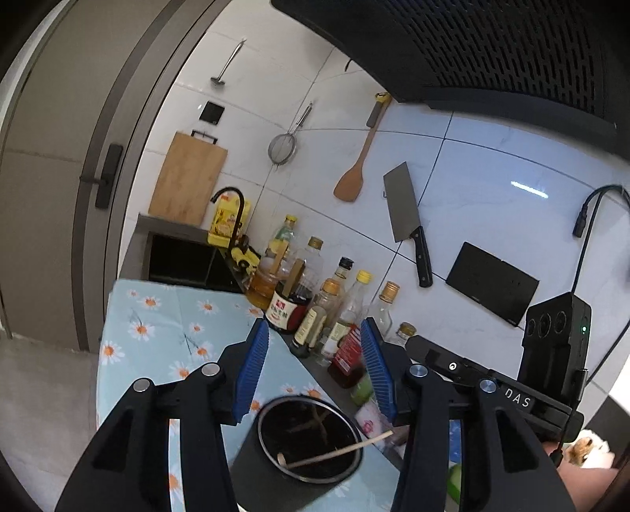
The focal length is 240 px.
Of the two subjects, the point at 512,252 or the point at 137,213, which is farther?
the point at 137,213

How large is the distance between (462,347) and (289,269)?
1.543ft

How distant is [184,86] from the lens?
0.689 metres

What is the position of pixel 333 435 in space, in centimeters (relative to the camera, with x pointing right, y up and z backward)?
(1.7, -17.9, -20.7)

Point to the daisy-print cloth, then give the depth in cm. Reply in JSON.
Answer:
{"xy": [157, 327], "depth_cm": 41.3}

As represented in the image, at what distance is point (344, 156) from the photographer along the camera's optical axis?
711 mm

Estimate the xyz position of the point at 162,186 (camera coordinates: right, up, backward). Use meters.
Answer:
(-0.638, 0.318, -0.828)

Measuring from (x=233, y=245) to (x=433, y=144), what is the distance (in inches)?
33.25

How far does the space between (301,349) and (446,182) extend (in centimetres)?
50.0

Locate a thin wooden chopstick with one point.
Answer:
(338, 453)

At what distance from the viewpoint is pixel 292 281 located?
586 millimetres

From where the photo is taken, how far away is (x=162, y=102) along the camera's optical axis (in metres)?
0.679

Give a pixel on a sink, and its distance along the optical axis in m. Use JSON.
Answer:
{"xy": [185, 260], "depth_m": 0.947}

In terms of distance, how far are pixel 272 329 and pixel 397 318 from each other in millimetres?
319

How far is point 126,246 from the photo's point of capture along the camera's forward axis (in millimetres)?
849

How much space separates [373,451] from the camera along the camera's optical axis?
0.334 meters

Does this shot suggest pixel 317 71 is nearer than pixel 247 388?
No

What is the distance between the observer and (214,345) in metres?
0.456

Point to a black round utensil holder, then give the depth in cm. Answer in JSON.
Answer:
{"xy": [275, 469], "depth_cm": 13.5}

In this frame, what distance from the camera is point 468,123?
0.410 meters

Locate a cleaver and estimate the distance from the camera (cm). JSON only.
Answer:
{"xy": [405, 217], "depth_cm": 50.8}

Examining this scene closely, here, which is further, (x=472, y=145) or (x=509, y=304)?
(x=472, y=145)
